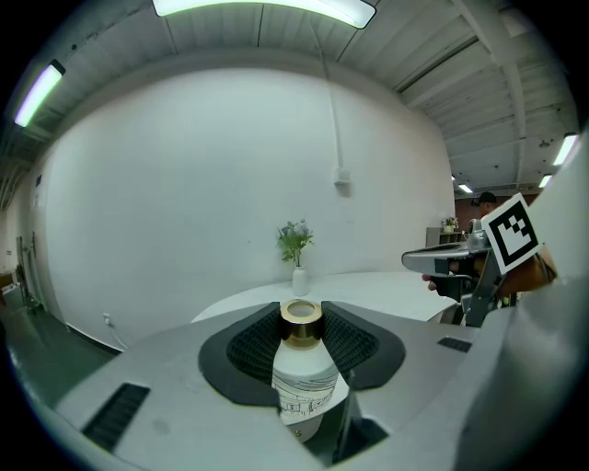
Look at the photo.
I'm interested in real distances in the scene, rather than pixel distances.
what is distance between the point at (409, 140) and the point at (354, 183)
Tell me briefly.
Roughly 88.6 centimetres.
what is distance between the point at (341, 349) and the point at (220, 171)
Tell me briefly.
Roughly 76.7 centimetres.
what is distance between the point at (381, 235) and the point at (306, 109)
Tell me briefly.
Roughly 94.3 centimetres.
